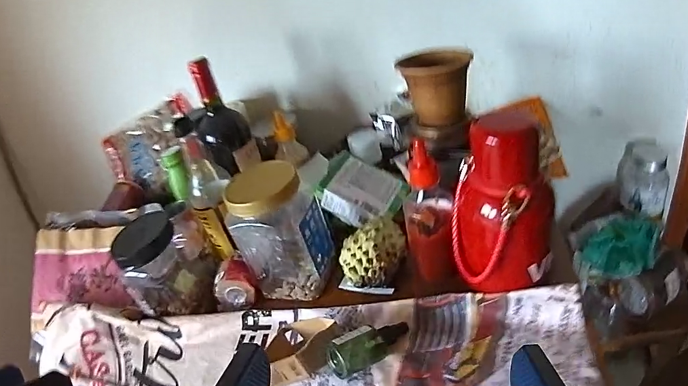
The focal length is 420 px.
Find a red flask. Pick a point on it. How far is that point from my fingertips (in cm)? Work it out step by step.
Where the fingertips would meet: pixel (389, 362), depth ≈ 12.9 cm
Red flask: pixel (502, 222), depth ≈ 38.0 cm
Forward = object depth - fingertip depth = 38.0 - 12.9 = 25.1 cm
Right of the fingertips ≈ 10.7 cm
Down from the fingertips ≈ -5.9 cm
Straight-line distance = √(forward² + right² + down²) = √(25.1² + 10.7² + (-5.9)²) = 27.9 cm
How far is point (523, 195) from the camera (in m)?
0.366
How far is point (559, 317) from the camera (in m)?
0.413
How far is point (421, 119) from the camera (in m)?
0.457
